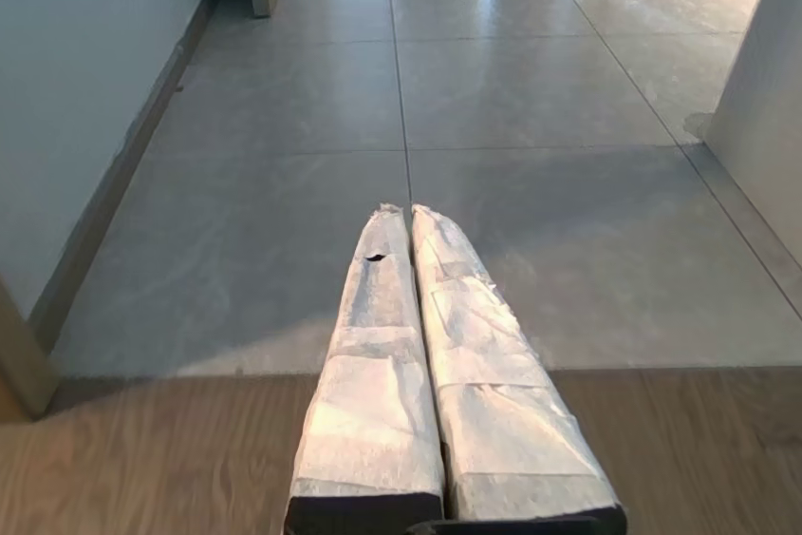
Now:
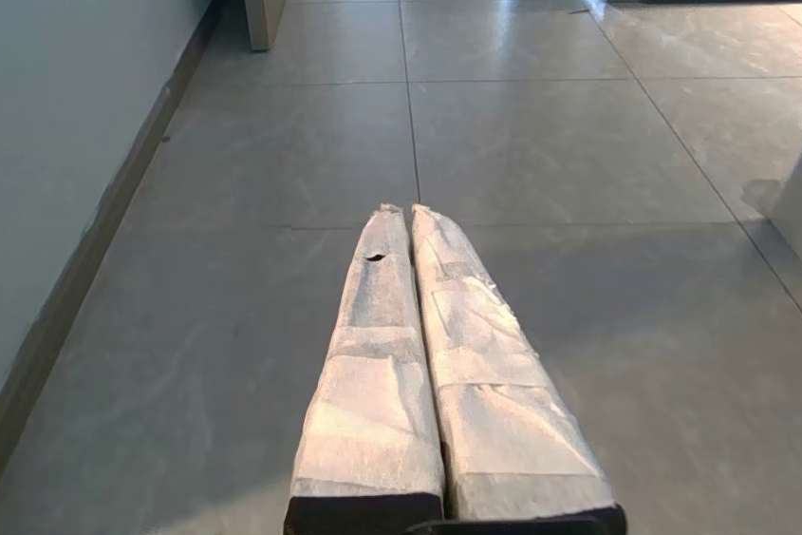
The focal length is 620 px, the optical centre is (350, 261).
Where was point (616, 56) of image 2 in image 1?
[583, 17]
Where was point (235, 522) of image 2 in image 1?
[252, 359]
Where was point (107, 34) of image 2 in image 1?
out of view
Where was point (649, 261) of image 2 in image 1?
[599, 175]
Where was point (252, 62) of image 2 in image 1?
[255, 26]
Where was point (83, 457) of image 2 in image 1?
[125, 319]
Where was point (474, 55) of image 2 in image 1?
[455, 18]
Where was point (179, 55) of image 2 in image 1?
[189, 18]
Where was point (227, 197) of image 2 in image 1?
[236, 132]
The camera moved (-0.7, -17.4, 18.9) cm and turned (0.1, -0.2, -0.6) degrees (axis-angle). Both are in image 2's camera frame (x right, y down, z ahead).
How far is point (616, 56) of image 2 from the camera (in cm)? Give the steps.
Same point in image 1: (583, 17)
Lens distortion: small
Without the rotation = (583, 17) rotated by (-0.1, 0.2, 0.6) degrees = (588, 20)
Parallax in y = 20 - 56 = -36 px
Pixels from centre = 20 - 261 = -241 px
Depth = (focal length * move down - pixels from centre * move ahead) / parallax = (620 * (-17.4) - (-241) * 18.9) / (-36) = (-10788 - (-4554.9)) / (-36) = -6233.1 / (-36) = 173.1 cm
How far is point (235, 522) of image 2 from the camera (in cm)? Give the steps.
Same point in image 1: (252, 359)
Lens distortion: small
Without the rotation = (252, 359) rotated by (-0.1, 0.2, 0.6) degrees = (253, 359)
Parallax in y = 359 - 522 = -163 px
Pixels from centre = 359 - 261 = 98 px
Depth = (focal length * move down - pixels from centre * move ahead) / parallax = (620 * (-17.4) - 98 * 18.9) / (-163) = (-10788 - 1852.2) / (-163) = -12640.2 / (-163) = 77.5 cm
